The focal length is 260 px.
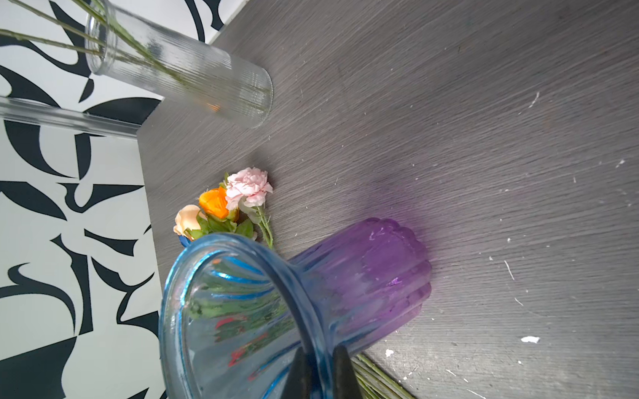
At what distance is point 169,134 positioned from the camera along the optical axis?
60.3cm

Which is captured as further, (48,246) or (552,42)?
(48,246)

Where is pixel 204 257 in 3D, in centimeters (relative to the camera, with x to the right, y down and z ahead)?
(-5.4, 2.6, 12.0)

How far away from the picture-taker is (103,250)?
2.062 feet

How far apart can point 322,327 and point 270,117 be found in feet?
1.206

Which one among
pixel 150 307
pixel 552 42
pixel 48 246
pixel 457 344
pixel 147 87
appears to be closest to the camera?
pixel 552 42

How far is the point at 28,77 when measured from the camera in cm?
51.6

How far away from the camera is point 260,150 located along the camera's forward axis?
0.417 m

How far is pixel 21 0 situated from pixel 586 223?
742 millimetres

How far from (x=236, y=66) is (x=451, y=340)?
0.403m

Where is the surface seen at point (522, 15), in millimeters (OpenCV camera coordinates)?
(171, -145, 223)

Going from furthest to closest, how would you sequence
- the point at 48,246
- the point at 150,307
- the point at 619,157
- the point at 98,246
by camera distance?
the point at 150,307
the point at 98,246
the point at 48,246
the point at 619,157

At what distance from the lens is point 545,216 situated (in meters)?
0.212

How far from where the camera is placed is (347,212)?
12.73 inches

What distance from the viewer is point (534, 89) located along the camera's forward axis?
217mm

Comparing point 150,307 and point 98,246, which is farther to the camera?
point 150,307

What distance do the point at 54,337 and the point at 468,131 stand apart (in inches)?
32.32

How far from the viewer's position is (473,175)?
0.796 ft

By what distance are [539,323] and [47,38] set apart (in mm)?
788

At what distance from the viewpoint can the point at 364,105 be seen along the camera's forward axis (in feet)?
1.018

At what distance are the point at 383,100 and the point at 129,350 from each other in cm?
77.1

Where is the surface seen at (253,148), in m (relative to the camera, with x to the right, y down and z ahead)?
(-0.109, -0.077, 0.427)
